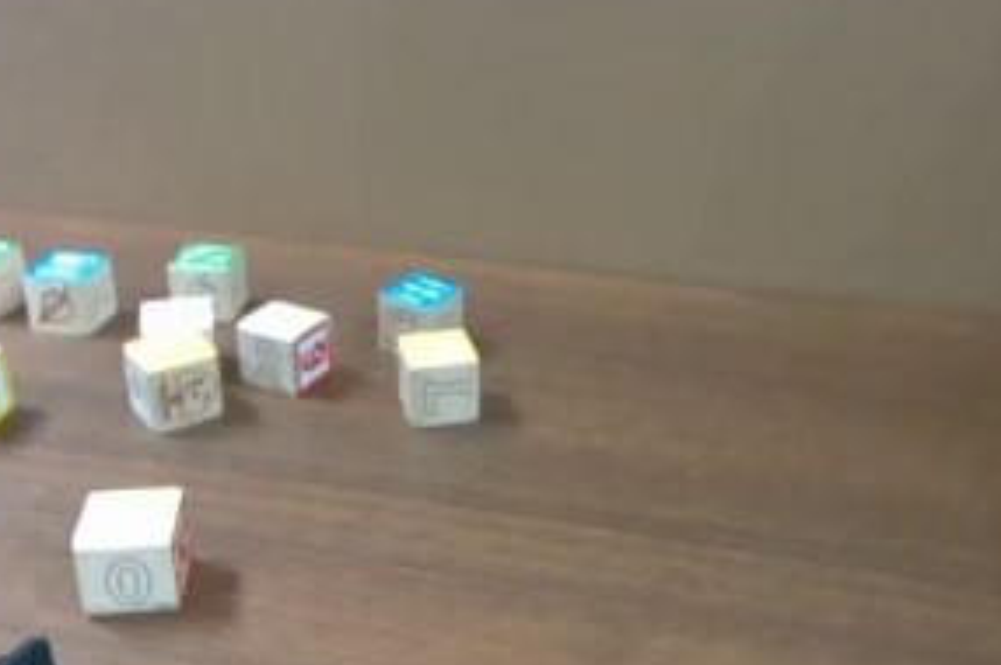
teleop here, will the pale cube @ (127, 540) fit between the pads at 6.6 cm open? Yes or no? Answer: yes
So how far away from us is the pale cube @ (127, 540) in this picture in centimeters? Tell me briefly. Answer: About 35.9 cm from the camera.
